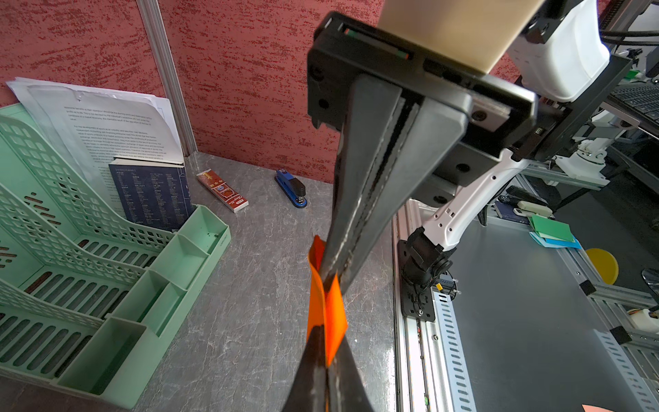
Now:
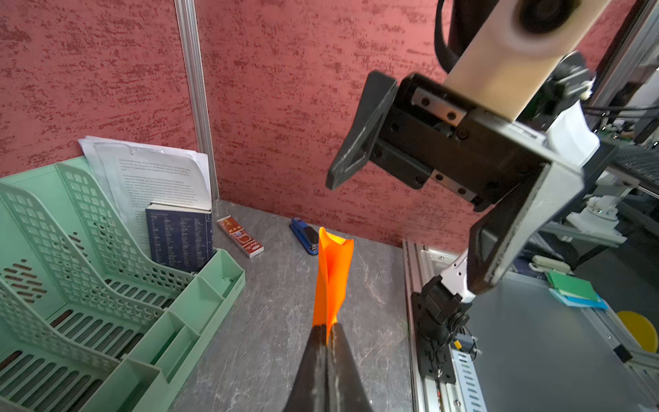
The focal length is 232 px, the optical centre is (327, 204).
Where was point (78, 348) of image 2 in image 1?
[60, 310]
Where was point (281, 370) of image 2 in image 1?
[270, 318]
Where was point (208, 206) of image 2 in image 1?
[180, 159]
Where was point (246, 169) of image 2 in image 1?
[223, 117]
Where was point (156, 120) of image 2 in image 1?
[106, 58]
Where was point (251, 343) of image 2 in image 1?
[240, 295]
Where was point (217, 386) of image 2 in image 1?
[209, 335]
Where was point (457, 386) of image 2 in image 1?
[436, 323]
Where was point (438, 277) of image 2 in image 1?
[421, 228]
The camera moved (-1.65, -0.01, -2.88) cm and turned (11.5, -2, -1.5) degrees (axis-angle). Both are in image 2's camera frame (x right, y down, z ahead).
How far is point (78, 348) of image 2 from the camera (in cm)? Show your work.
In image 1: (60, 310)
Lens distortion: small, but non-square pixels can throw off triangulation
Depth by eye ≈ 37.2 cm
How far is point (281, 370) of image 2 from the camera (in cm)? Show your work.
In image 1: (270, 318)
Lens distortion: small, but non-square pixels can throw off triangulation
Depth by eye ≈ 45.0 cm
